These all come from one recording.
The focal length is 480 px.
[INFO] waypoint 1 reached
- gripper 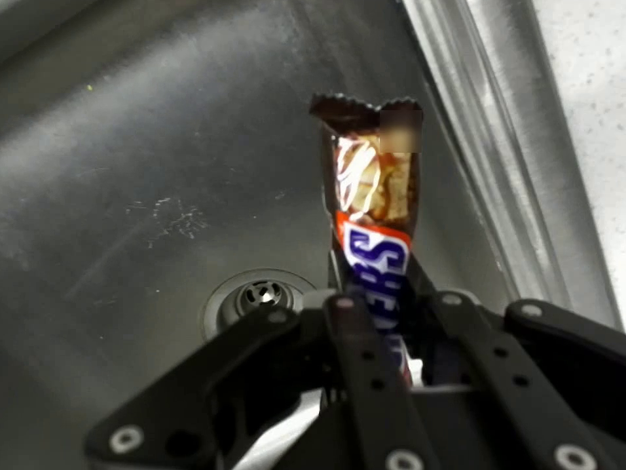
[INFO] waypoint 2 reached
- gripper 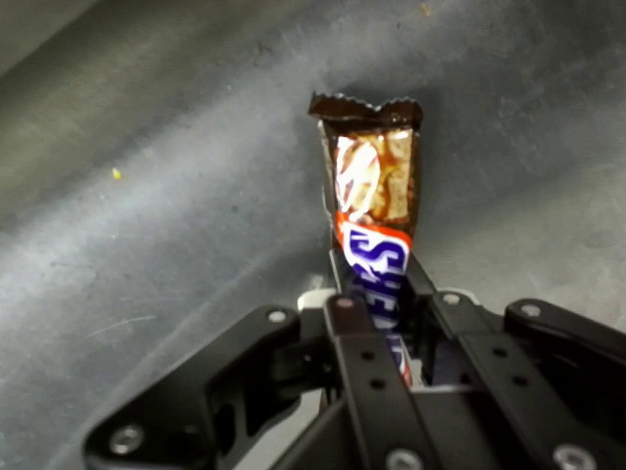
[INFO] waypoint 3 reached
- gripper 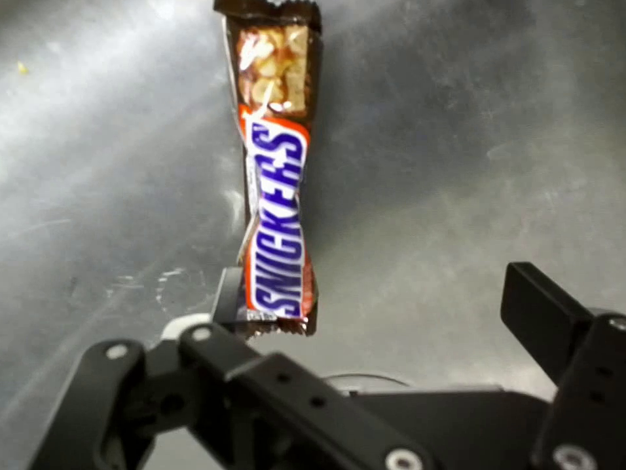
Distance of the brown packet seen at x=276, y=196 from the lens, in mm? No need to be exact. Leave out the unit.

159

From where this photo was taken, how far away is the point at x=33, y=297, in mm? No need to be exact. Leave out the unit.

196

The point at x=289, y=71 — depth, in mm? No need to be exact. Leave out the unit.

149

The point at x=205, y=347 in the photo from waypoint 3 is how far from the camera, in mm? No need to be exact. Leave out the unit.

105

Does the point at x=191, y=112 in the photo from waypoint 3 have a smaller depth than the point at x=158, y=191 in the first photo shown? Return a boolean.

true

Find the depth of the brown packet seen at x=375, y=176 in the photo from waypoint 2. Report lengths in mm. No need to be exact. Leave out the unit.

147

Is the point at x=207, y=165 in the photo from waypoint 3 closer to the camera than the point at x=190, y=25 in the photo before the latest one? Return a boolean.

false

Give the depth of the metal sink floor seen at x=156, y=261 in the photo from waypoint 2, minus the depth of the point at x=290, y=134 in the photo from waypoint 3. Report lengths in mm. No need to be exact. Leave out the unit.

23

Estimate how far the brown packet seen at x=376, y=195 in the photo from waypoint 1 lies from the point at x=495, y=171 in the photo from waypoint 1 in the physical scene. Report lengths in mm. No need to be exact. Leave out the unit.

133

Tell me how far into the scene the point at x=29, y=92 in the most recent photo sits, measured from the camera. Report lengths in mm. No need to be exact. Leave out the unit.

163

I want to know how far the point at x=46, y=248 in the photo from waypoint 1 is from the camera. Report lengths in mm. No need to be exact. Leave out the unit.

364

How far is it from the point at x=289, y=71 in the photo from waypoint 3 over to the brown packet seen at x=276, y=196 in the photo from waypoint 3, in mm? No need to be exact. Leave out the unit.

40

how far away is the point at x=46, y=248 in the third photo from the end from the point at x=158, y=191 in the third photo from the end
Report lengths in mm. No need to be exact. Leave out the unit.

102

